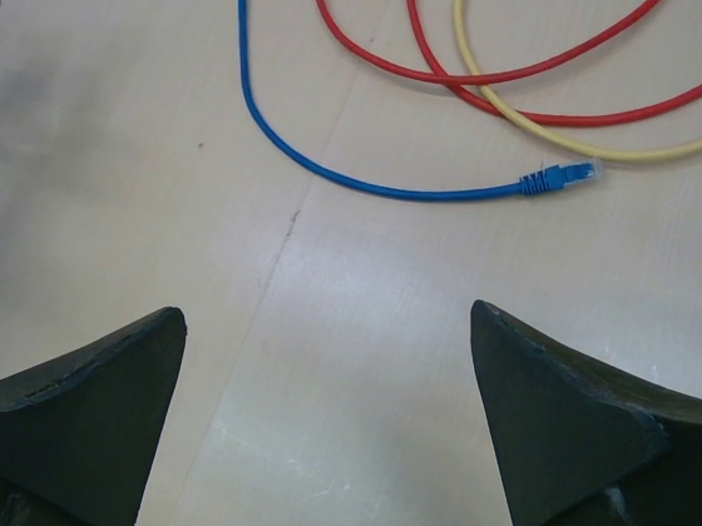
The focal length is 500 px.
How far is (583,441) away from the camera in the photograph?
8.2 cm

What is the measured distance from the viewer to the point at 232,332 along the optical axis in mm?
320

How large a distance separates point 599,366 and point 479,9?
11.77 inches

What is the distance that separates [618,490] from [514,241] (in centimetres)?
22.1

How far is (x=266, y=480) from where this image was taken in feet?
0.947

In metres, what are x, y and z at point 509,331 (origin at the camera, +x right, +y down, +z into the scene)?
(0.038, 0.016, 0.118)

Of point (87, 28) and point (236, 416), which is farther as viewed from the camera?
point (87, 28)

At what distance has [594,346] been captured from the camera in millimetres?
256

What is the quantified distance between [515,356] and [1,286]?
16.70 inches

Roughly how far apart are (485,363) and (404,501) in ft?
0.532

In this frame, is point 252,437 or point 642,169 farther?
point 252,437

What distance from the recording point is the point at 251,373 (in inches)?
12.14

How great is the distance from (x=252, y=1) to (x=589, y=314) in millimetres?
338

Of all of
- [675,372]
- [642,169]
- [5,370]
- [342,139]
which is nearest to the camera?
[675,372]

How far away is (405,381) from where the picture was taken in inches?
11.01

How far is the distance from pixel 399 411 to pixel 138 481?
0.591 ft

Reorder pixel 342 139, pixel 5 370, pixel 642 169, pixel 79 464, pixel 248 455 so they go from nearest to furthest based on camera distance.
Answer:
pixel 79 464
pixel 642 169
pixel 248 455
pixel 342 139
pixel 5 370

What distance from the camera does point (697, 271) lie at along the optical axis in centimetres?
25.0

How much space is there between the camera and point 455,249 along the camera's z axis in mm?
290

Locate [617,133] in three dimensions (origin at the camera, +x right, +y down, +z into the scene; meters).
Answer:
(0.151, -0.073, 0.279)

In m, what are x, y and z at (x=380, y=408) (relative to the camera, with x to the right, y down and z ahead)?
(0.016, 0.082, 0.280)

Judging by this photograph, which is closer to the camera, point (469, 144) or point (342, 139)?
point (469, 144)

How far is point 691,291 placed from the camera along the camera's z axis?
24.8 cm
